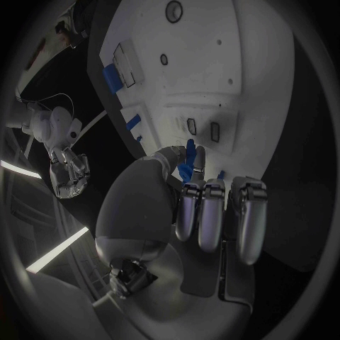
Prompt: Which lies at a shorter distance from the camera: the spot at pixel (256,169) or the spot at pixel (127,74)?
Response: The spot at pixel (256,169).

Prompt: Checking: how far is the spot at pixel (249,156) from my camera right now (inches)?
Response: Approx. 4in.

Prompt: Looking at this photo, is the spot at pixel (110,137) or the spot at pixel (164,123) farther from where the picture was taken?
Response: The spot at pixel (110,137).

